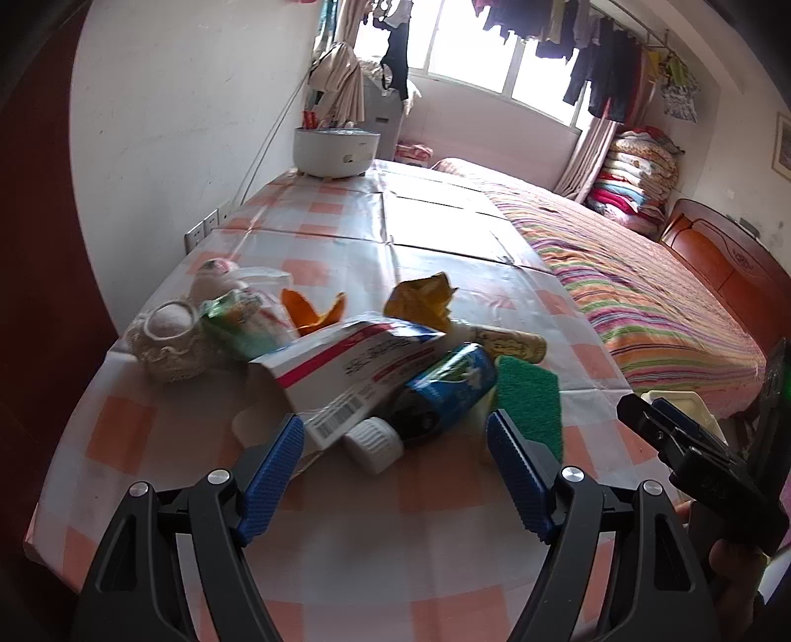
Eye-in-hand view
If the knitted cup @ 168,341 and the dark blue bottle @ 435,400 swapped places, which one would move rightward in the picture, the knitted cup @ 168,341 or the dark blue bottle @ 435,400?

the knitted cup

Compared with the yellow wrapper @ 420,299, does the knitted cup @ 168,341 need the focus ring turned more toward minimum focus?

yes

Suppose a robot drags the knitted cup @ 168,341 a little to the right. Relative to the image, is that toward the centre or away from the centre?

toward the centre

Under the convention that brightness falls off with distance from the lens in a depth image, which object shows up more brightly, the knitted cup @ 168,341 or the yellow wrapper @ 420,299?

the knitted cup

